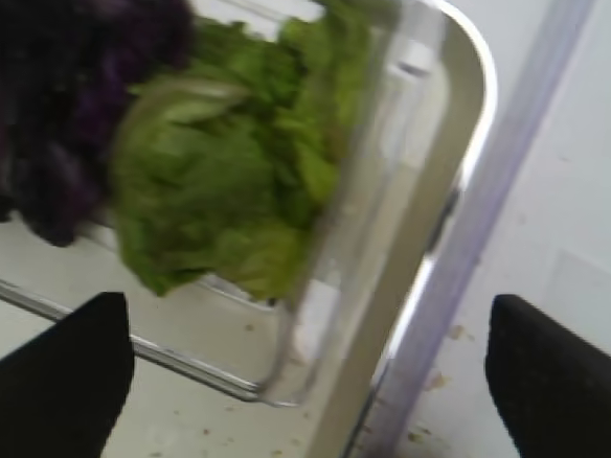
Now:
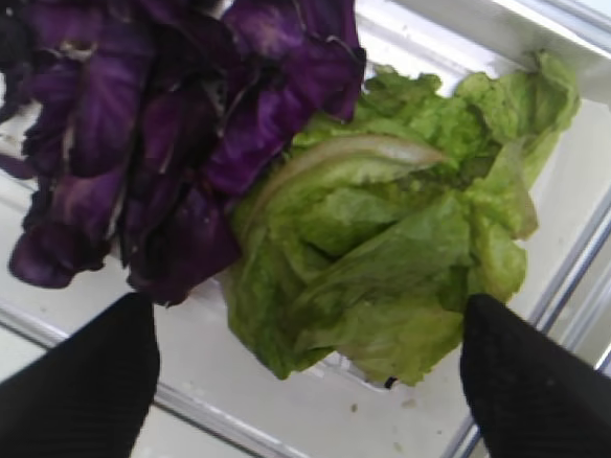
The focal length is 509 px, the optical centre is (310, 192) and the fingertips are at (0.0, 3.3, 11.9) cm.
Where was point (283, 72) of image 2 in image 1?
[115, 32]
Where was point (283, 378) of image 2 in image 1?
[161, 295]
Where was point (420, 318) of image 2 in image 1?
[276, 238]
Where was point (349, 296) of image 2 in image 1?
[212, 223]
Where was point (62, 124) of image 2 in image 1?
out of view
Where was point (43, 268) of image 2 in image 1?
out of view
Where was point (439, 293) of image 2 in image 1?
[281, 212]
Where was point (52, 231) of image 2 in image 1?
out of view
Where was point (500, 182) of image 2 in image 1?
[306, 111]
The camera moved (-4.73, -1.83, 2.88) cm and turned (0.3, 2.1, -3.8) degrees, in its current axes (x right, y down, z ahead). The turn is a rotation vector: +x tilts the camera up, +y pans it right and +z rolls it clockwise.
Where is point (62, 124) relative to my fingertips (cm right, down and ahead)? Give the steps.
In image 1: out of view, so can't triangulate
Depth by eye ≈ 16.0 cm
Right of the camera = (x - centre x) * depth / focal length = (62 - 310) * 16.0 / 509 = -7.8 cm
Down from the camera = (y - centre y) * depth / focal length = (124 - 192) * 16.0 / 509 = -2.1 cm
Offset = (right, down, depth) - fingertips = (-7.8, -2.1, 16.0) - (0.0, 3.3, 11.9) = (-7.8, -5.4, 4.1) cm
Between the fingers? no
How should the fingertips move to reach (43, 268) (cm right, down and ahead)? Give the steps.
In image 1: out of view, so can't triangulate
Depth by eye ≈ 14.9 cm
Right of the camera = (x - centre x) * depth / focal length = (43 - 310) * 14.9 / 509 = -7.8 cm
Down from the camera = (y - centre y) * depth / focal length = (268 - 192) * 14.9 / 509 = 2.2 cm
Offset = (right, down, depth) - fingertips = (-7.8, 2.2, 14.9) - (0.0, 3.3, 11.9) = (-7.8, -1.1, 3.0) cm
Between the fingers? no
